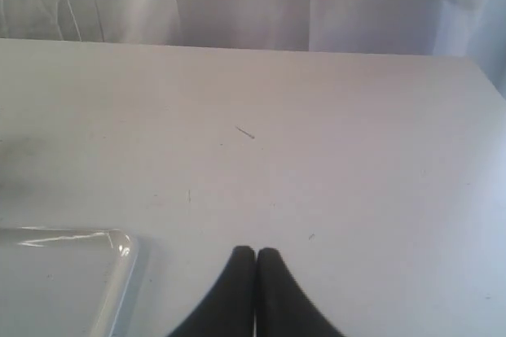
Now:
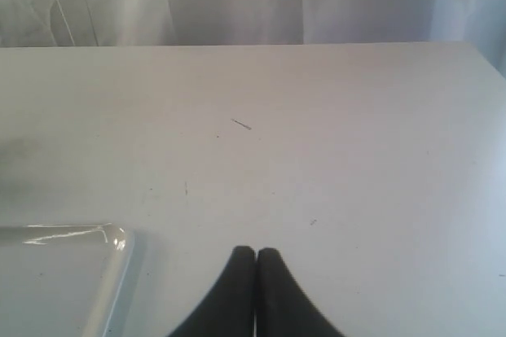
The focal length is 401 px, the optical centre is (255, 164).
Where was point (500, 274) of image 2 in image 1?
[488, 297]
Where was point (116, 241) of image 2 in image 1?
[121, 247]
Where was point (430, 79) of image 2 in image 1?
[431, 95]
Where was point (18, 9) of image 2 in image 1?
[26, 1]
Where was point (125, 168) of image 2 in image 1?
[130, 172]
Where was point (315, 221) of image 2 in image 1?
[314, 235]
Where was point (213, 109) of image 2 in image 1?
[217, 115]
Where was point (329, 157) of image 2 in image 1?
[329, 171]
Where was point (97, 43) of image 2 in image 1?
[103, 39]
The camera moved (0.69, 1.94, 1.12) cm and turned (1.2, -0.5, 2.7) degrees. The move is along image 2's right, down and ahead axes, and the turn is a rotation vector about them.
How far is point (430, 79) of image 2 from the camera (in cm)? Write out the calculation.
In image 1: (431, 95)
Lens distortion: small
Without the rotation = (431, 95) rotated by (-1.2, 0.5, -2.7) degrees = (431, 95)
Disparity in y = 95 - 79 = 16 px
Pixels from centre = 95 - 164 = -69 px
Depth = (focal length · move down - pixels from centre · move ahead) / disparity = (401 · 1.94 - (-69) · 1.12) / 16 = (777.94 - (-77.28)) / 16 = 855.22 / 16 = 53.5 cm
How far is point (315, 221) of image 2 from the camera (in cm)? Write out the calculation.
In image 1: (314, 235)
Lens distortion: small
Without the rotation = (314, 235) rotated by (-1.2, 0.5, -2.7) degrees = (321, 241)
Disparity in y = 241 - 221 = 20 px
Pixels from centre = 241 - 164 = 77 px
Depth = (focal length · move down - pixels from centre · move ahead) / disparity = (401 · 1.94 - 77 · 1.12) / 20 = (777.94 - 86.24) / 20 = 691.7 / 20 = 34.6 cm
